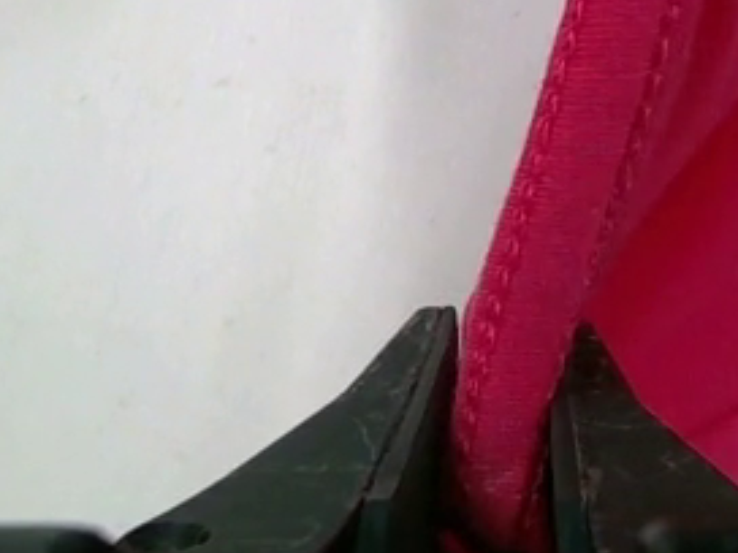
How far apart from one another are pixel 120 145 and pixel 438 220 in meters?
0.14

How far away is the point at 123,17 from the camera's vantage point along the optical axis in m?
0.46

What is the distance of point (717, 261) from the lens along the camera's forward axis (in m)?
0.17

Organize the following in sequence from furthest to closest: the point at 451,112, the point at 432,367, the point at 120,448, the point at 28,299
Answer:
the point at 28,299, the point at 120,448, the point at 451,112, the point at 432,367

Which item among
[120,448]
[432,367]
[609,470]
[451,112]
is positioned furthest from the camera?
[120,448]

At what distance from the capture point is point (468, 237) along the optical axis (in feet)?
1.22

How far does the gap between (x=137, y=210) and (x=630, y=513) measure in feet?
1.23

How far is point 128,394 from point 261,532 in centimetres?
35.2

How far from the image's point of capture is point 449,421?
0.12 metres

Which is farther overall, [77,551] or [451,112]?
[451,112]

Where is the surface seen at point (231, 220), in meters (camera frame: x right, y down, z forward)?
(-0.050, -0.021, 0.415)

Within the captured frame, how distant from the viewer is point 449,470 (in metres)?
0.11

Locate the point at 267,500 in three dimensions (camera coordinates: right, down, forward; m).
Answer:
(-0.008, 0.018, 0.087)

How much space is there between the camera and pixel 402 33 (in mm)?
398

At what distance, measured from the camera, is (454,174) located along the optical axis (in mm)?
377

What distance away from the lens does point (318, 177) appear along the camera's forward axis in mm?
402

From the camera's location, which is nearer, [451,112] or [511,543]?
[511,543]

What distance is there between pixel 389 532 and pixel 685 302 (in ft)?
0.32

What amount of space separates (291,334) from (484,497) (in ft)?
0.95

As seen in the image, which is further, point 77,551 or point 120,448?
point 120,448

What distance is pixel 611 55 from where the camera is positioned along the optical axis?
99mm

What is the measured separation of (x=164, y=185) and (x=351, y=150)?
82 mm

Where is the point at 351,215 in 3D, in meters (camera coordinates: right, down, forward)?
(-0.006, -0.022, 0.393)
